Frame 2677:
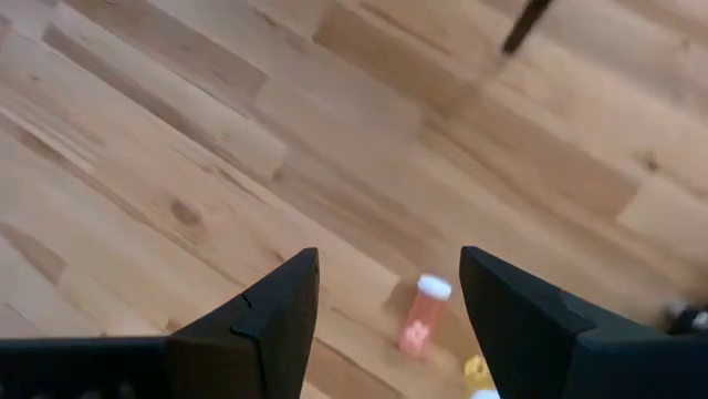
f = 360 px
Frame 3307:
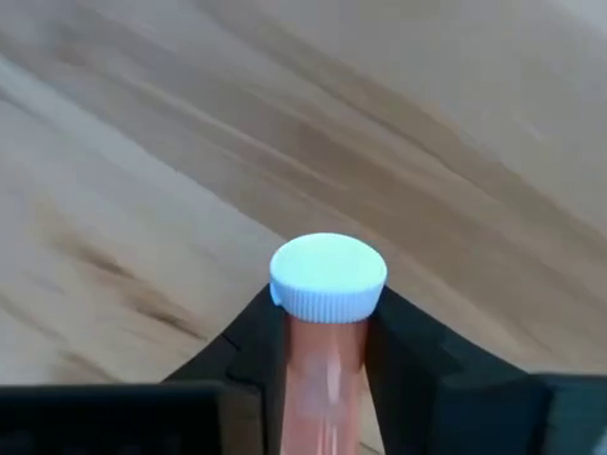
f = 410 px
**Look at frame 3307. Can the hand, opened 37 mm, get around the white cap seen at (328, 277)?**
yes

